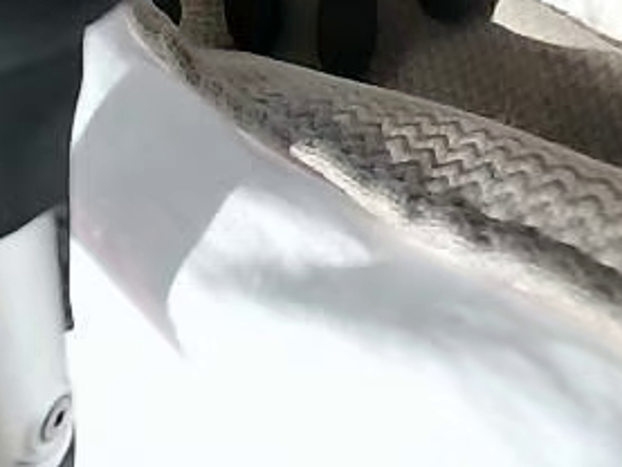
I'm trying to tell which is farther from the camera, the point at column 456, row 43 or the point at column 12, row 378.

Depth comparison of the point at column 456, row 43 and the point at column 12, row 378: the farther is the point at column 456, row 43.

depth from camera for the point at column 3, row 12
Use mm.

In camera coordinates, the point at column 3, row 12 has a depth of 51 millimeters.

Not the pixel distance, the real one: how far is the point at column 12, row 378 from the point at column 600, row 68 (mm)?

The actual distance between the point at column 12, row 378 and the point at column 600, row 68 is close to 113 millimeters.

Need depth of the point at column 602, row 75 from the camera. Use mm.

From where the picture was taken, the point at column 602, row 75 is about 133 millimeters away.

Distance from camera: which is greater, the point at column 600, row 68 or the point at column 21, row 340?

Looking at the point at column 600, row 68 and the point at column 21, row 340, the one further back is the point at column 600, row 68.

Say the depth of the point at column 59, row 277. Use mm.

Measured from the camera, the point at column 59, row 277 is 75 millimeters away.

